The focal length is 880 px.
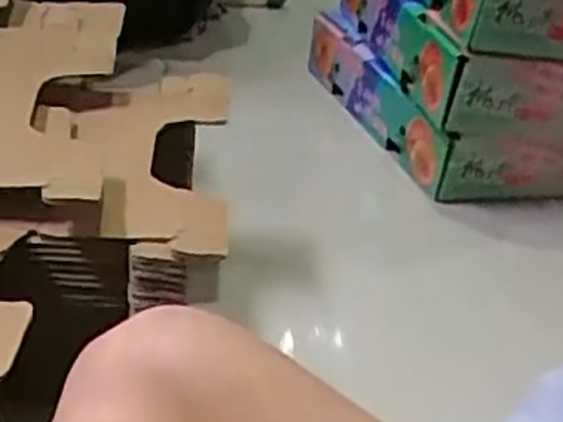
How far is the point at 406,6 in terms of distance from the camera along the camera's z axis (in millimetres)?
1170

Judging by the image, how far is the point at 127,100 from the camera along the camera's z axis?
0.77 meters

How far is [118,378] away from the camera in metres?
0.38

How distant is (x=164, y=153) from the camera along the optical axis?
780mm

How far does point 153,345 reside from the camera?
390mm

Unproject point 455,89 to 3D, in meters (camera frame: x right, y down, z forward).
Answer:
(0.187, -0.133, 0.993)

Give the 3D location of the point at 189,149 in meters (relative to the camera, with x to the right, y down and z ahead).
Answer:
(-0.088, -0.058, 0.819)

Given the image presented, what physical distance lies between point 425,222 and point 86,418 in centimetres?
71.8

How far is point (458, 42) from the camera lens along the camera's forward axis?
3.334 ft

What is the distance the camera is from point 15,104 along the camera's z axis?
84.5 cm

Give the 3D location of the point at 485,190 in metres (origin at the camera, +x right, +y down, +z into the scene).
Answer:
(0.238, -0.024, 1.080)

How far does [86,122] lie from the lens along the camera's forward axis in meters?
0.75

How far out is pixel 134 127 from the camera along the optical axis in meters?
0.78
